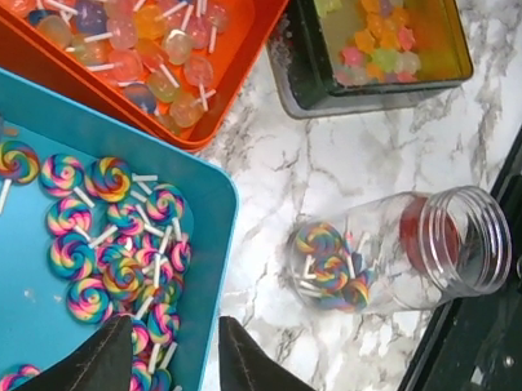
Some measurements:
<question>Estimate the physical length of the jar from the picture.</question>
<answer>138 millimeters</answer>
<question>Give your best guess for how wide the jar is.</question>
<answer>69 millimeters</answer>
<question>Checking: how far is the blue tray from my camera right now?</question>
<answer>275 millimeters</answer>
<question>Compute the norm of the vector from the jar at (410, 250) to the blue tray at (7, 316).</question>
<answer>224 millimeters</answer>
